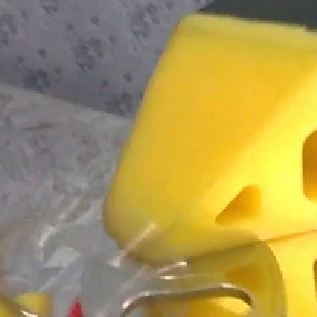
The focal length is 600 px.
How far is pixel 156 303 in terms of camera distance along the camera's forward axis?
8.0cm

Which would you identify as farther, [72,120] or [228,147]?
[72,120]

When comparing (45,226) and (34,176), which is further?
(34,176)

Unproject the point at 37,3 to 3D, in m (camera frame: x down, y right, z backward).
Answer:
(-0.192, -0.151, -0.721)

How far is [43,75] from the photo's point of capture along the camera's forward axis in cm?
78.0

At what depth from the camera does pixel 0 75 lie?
2.581 feet

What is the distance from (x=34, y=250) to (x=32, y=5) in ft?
1.109

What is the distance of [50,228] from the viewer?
1.799ft

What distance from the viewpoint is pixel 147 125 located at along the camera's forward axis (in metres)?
0.091

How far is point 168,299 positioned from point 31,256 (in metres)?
0.460

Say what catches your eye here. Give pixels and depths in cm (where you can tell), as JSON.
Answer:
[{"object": "keyring", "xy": [13, 273]}, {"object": "keys", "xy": [264, 305], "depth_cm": 7.7}, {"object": "flat silver slotted plate", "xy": [196, 303], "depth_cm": 8.0}]

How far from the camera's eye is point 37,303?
84 mm

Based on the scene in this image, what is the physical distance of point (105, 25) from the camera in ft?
2.392

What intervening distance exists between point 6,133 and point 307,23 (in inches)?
22.94

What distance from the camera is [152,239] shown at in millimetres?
80

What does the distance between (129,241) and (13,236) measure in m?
0.465

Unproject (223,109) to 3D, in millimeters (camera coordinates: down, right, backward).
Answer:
(-7, 9, -82)

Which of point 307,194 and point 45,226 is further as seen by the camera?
point 45,226
